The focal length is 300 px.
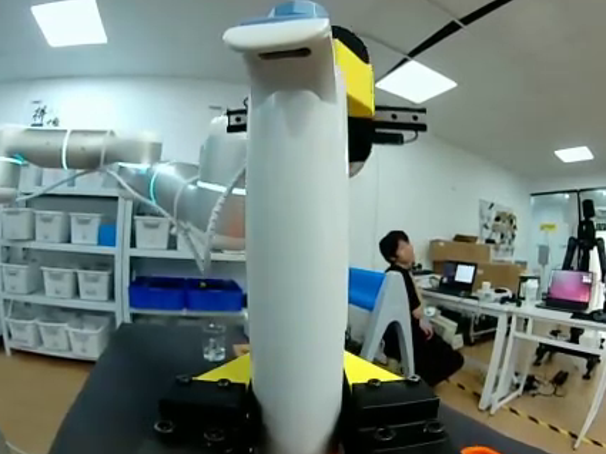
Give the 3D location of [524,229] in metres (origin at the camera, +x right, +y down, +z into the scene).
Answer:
(4.182, -0.014, 4.584)

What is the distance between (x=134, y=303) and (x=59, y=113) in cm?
206.9

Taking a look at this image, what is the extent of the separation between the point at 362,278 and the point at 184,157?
8.040ft

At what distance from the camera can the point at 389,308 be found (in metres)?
0.448

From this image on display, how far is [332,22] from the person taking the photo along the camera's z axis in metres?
1.782

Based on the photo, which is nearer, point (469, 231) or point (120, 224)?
point (120, 224)

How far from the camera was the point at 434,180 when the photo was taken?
3660 millimetres

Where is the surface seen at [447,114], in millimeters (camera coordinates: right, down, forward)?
(1648, -1316, 3014)

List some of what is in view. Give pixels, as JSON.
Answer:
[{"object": "pipette", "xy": [298, 239]}]

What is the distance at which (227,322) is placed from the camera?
243.6cm

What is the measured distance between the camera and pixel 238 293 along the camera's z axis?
209.1cm

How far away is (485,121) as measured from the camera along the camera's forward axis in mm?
2980

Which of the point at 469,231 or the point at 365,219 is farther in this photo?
the point at 469,231

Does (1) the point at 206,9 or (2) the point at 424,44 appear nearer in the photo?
(1) the point at 206,9

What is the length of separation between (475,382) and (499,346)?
27.75 inches

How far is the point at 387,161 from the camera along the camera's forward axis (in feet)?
11.093

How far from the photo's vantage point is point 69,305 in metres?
1.681

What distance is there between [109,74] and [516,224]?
20.910 ft
